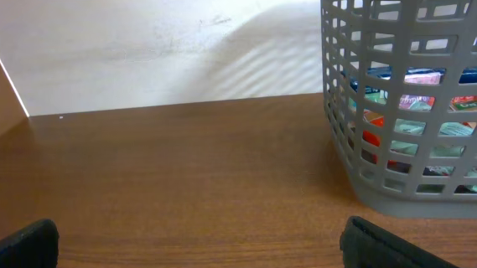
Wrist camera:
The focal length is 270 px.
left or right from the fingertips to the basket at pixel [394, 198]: right
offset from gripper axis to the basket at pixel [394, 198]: right by 19.7 cm, then down by 11.3 cm
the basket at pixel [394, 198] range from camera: 28.7 cm
